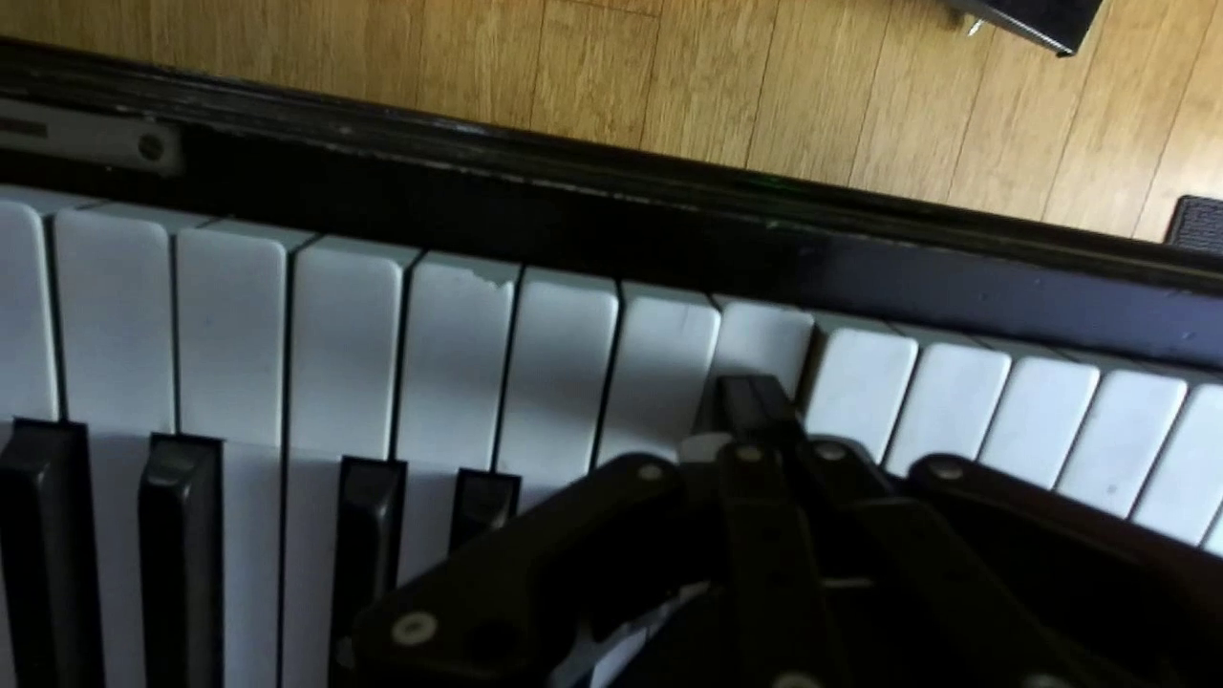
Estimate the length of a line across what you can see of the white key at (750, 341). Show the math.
Physical span ≈ 2.2 cm
Opposite edges: (718, 334), (807, 355)
Span in the image = √((807 − 718)² + (355 − 334)²) = 91 px
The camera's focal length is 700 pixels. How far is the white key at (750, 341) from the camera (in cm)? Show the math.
Depth = focal length × physical span ÷ span in the image = 700 × 2.2 ÷ 91 = 16.9 cm
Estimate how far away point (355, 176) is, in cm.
16.3
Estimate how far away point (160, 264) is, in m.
0.146
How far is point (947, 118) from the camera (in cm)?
87.5
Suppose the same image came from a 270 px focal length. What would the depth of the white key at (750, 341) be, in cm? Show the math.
Depth = focal length × physical span ÷ span in the image = 270 × 2.2 ÷ 91 = 6.5 cm
